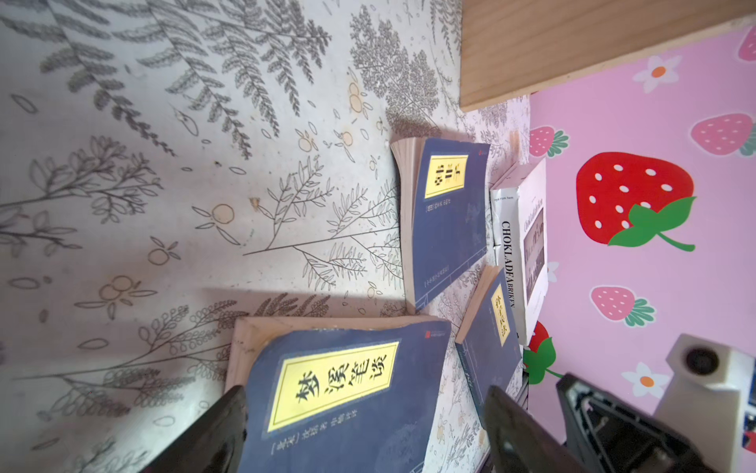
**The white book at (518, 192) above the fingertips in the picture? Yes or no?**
Yes.

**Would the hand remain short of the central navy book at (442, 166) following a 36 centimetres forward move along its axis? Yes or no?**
No.

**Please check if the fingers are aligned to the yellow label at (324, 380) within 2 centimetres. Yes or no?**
No.

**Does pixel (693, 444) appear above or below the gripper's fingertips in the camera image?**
Pixel (693, 444) appears below the gripper's fingertips in the camera image.

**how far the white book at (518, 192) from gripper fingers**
356 millimetres.

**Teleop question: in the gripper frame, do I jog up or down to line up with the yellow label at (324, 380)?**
You'd move down.

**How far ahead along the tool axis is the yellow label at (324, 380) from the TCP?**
Still 32 millimetres.

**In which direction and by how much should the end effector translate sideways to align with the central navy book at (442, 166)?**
Close to 66 millimetres to the right.

